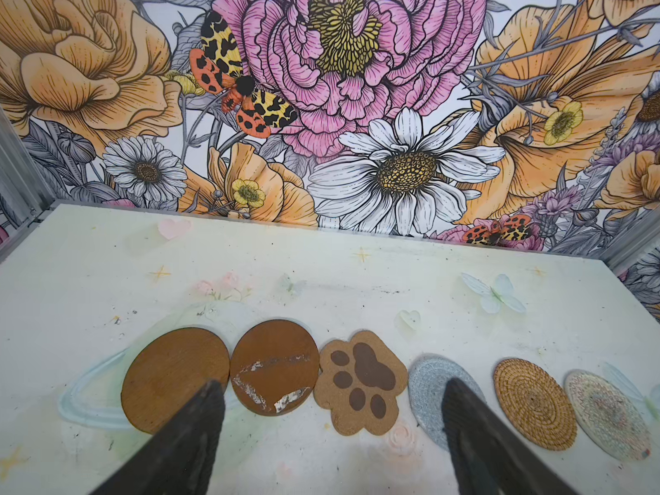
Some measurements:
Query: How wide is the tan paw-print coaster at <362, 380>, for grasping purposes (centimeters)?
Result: Just about 10.9 cm.
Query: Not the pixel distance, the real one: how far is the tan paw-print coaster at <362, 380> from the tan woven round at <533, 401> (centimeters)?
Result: That's roughly 23.9 cm.
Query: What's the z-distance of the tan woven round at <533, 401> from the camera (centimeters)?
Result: The depth is 37.9 cm.
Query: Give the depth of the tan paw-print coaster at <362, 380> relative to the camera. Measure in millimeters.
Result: It's about 355 mm away.
